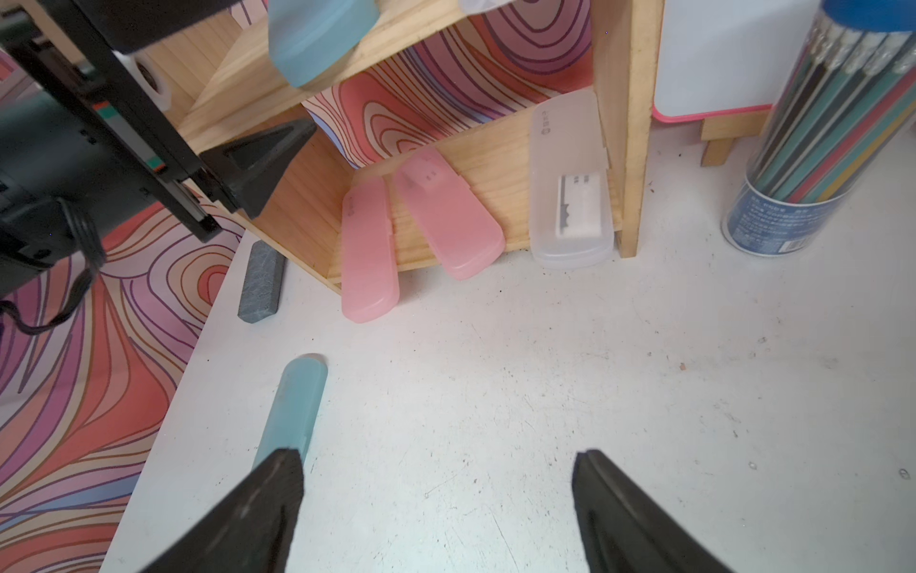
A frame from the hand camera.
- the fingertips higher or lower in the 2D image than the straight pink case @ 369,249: lower
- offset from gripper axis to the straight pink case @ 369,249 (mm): left: 101 / down: 61
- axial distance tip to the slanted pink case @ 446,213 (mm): 322
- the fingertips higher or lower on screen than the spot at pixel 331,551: higher
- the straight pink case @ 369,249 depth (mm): 424
